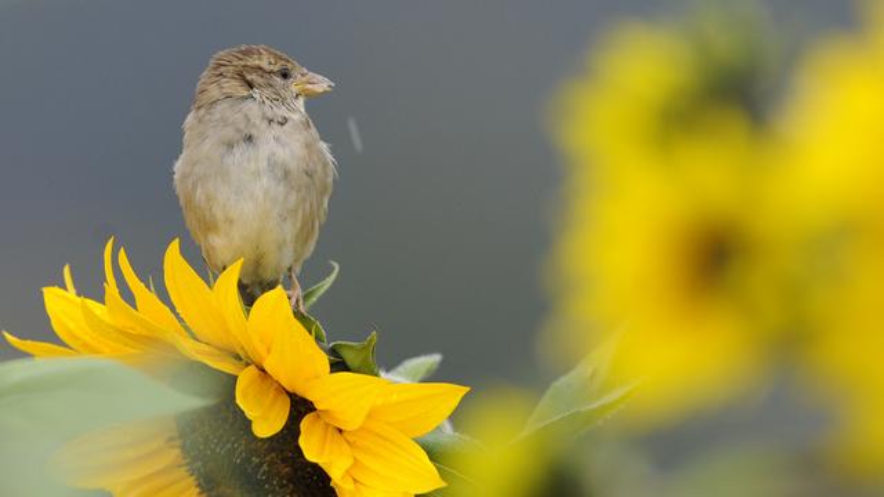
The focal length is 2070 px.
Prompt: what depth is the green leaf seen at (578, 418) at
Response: Its depth is about 78.7 centimeters.

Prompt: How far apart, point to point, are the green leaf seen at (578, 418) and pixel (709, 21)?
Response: 17.9 centimeters or so.

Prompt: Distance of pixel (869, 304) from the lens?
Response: Roughly 59.3 centimeters.

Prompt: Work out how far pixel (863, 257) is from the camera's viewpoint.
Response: About 59.9 centimeters from the camera.

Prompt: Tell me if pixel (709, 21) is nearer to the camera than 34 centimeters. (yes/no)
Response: No

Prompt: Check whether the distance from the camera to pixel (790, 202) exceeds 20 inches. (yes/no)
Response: Yes

